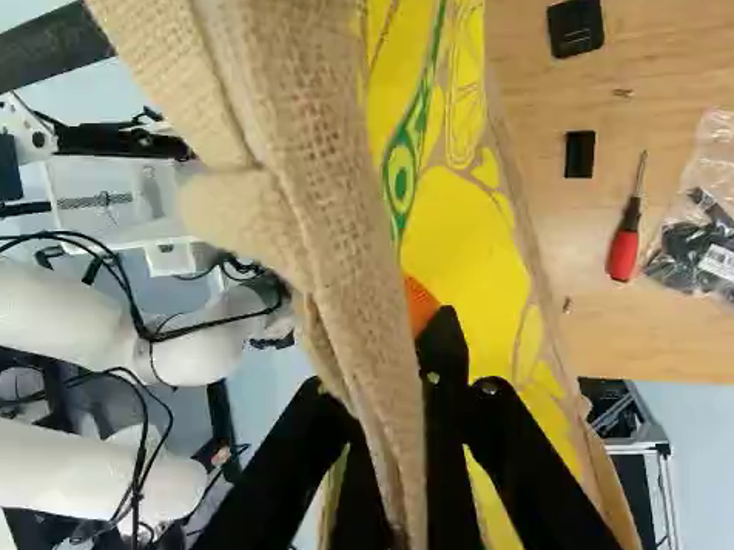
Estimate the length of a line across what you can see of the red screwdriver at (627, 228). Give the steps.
Actual span ≈ 17.5 cm
Edges: (617, 281), (643, 151)
Span in pixels = √((643 − 617)² + (281 − 151)²) = 133 px
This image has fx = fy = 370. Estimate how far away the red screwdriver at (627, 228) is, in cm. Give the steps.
Depth = focal length × actual span / span in pixels = 370 × 17.5 / 133 = 48.7 cm
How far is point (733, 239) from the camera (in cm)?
45.8
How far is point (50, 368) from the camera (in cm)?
194.8
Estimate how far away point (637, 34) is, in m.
0.458
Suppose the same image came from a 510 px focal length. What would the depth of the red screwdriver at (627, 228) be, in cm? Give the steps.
Depth = focal length × actual span / span in pixels = 510 × 17.5 / 133 = 67.1 cm
